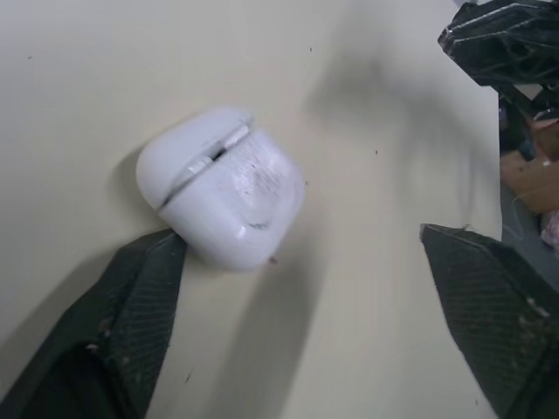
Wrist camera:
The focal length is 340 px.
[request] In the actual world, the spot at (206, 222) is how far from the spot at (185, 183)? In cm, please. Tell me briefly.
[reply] Close to 1.1 centimeters.
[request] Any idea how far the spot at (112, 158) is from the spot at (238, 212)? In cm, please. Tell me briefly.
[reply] 3.9 centimeters or so.
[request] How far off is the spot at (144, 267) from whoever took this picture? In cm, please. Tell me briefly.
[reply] 6.8 centimeters from the camera.
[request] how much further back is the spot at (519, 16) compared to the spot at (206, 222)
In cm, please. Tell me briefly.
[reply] I'd say 4.0 centimeters.
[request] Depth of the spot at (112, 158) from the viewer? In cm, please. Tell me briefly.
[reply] It's about 9.3 centimeters away.
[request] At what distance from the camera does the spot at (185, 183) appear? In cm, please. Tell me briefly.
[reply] 8.3 centimeters, roughly.
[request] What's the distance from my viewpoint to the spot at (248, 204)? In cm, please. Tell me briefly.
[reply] About 8.9 centimeters from the camera.
